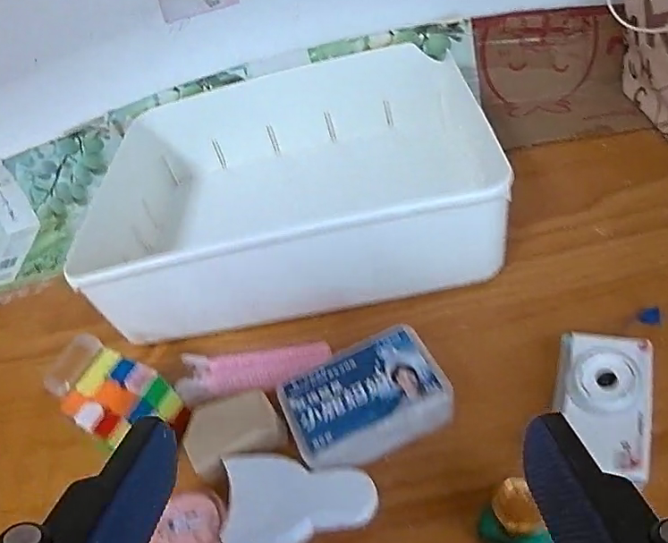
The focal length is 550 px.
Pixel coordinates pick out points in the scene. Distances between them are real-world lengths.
The distance of pixel (x=142, y=249) from pixel (x=123, y=272) is about 0.14 m.
Seen from the camera, pixel (x=334, y=200) lies at a depth of 0.48 m.
Looking through the camera, pixel (x=383, y=459) is about 0.30 m away.
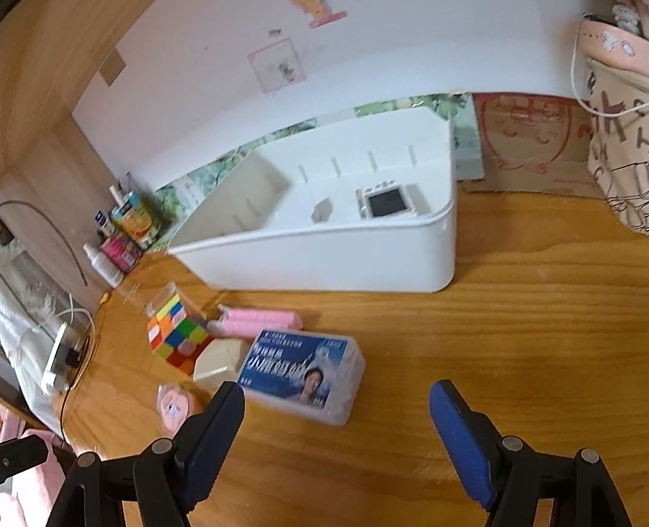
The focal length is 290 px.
The distance of pixel (x=354, y=182) from pixel (x=289, y=264) is about 0.21 m.
Seen from the camera, pixel (x=289, y=264) lies at a depth of 0.26 m.
Looking through the camera, pixel (x=354, y=182) is about 0.42 m away.
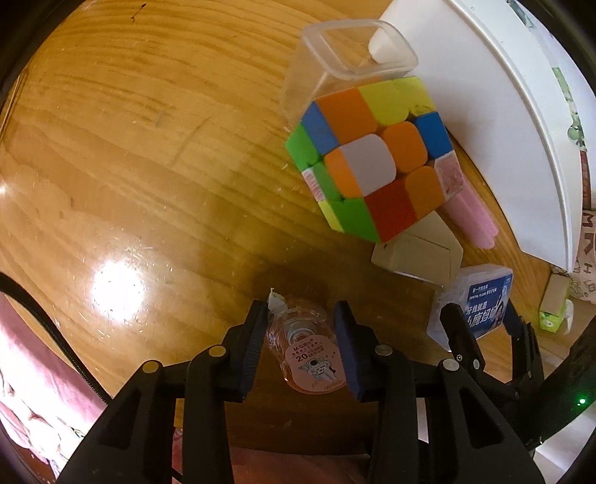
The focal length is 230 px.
The distance of pixel (x=190, y=84) from pixel (x=315, y=152) is about 0.09 m.
Seen from the camera, pixel (x=193, y=68) lies at a depth of 0.09 m.
Looking through the camera, pixel (x=414, y=139) is about 0.07 m away.
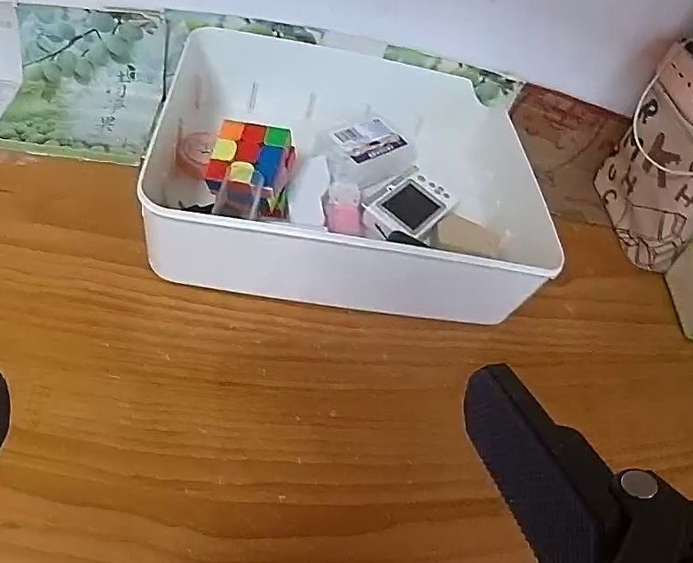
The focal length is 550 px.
The distance of pixel (x=629, y=34) from pixel (x=279, y=288) is about 0.46 m.
Seen from the camera, pixel (x=4, y=112) lies at a depth of 0.44 m.
Looking through the camera, pixel (x=82, y=3) is about 0.42 m away.
